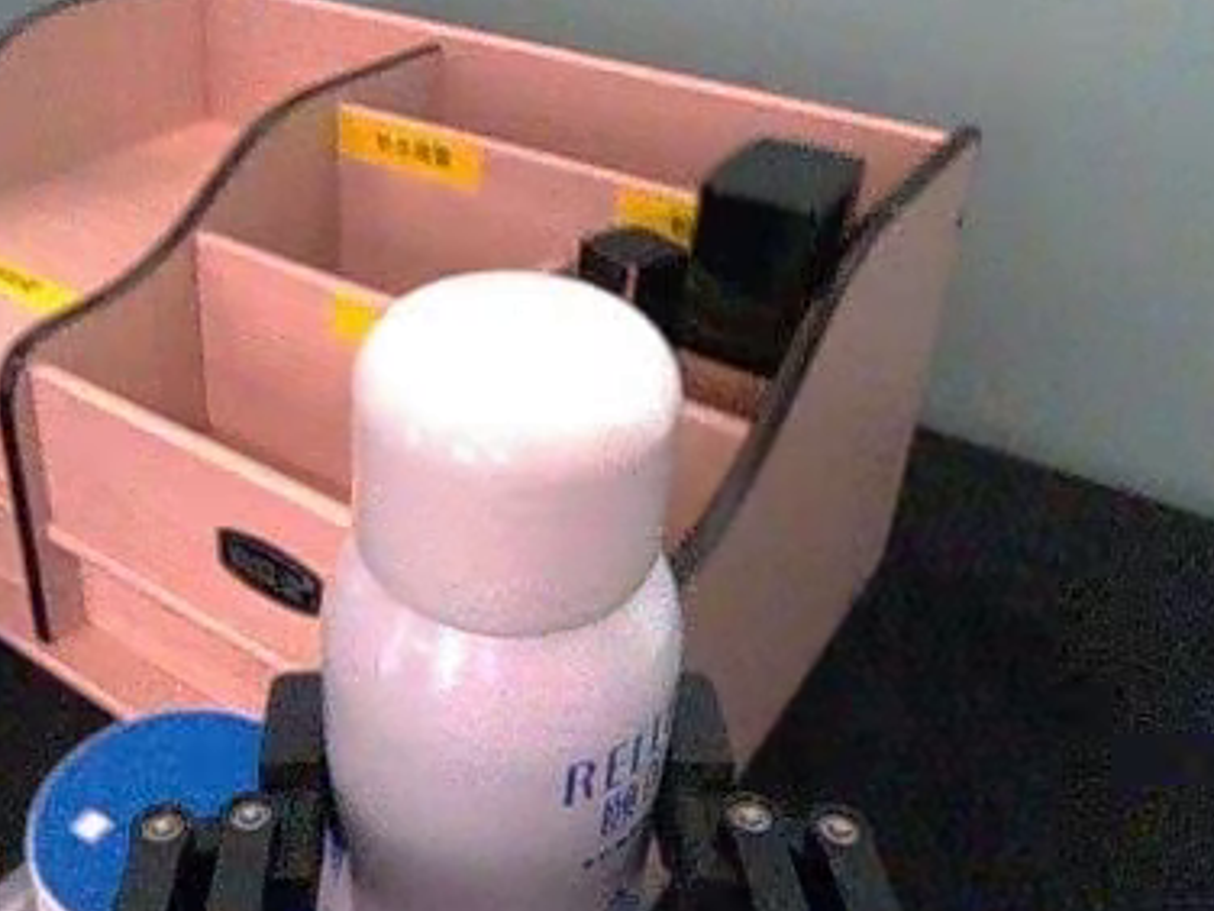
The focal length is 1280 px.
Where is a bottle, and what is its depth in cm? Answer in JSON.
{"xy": [498, 602], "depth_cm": 12.2}
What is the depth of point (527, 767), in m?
0.127
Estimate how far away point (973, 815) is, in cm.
30.1
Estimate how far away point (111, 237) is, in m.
0.389
